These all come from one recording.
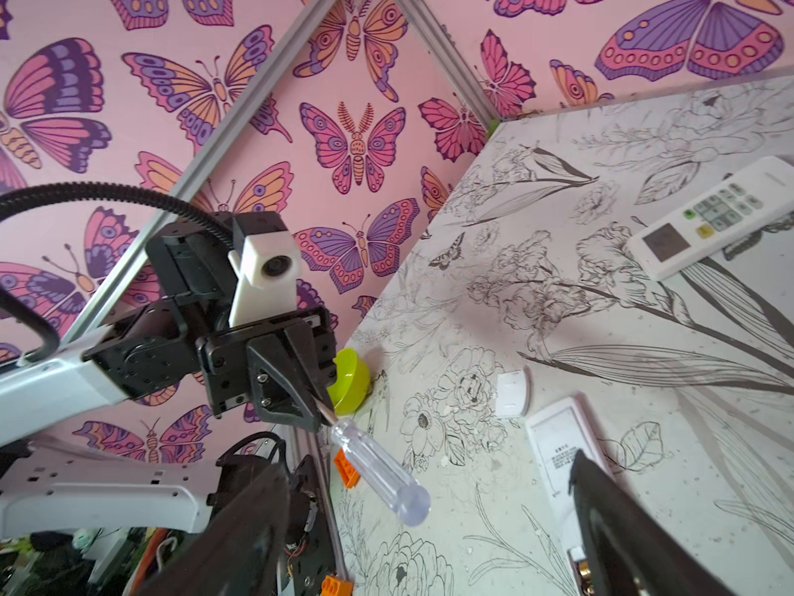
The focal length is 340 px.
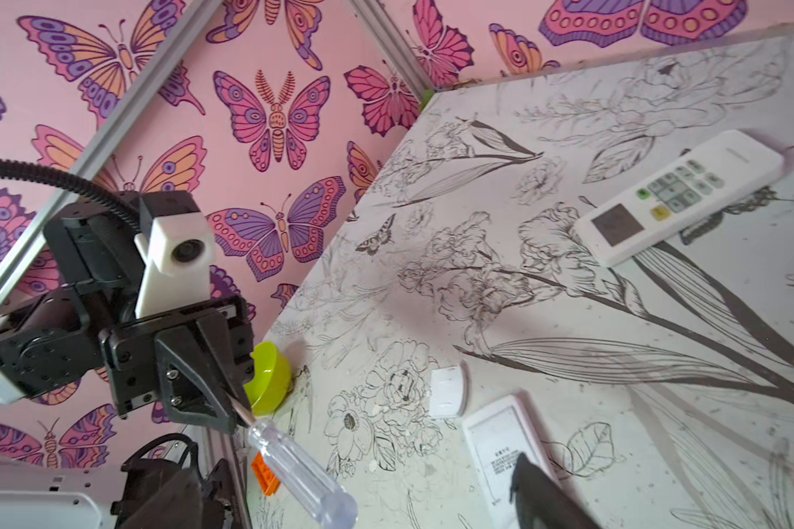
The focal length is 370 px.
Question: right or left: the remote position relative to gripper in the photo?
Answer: right

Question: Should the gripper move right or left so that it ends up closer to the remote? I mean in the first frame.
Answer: right

